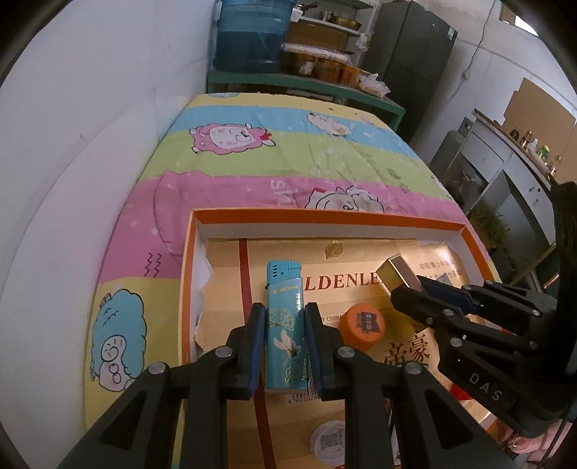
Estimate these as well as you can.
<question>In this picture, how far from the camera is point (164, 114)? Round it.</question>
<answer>About 27 cm</answer>
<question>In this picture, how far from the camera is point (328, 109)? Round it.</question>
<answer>About 44 cm</answer>
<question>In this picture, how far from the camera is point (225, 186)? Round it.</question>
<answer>About 21 cm</answer>
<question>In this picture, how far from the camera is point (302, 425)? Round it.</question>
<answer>About 10 cm</answer>
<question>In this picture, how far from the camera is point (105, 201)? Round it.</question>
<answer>About 15 cm</answer>
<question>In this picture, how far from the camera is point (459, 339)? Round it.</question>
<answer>About 8 cm</answer>
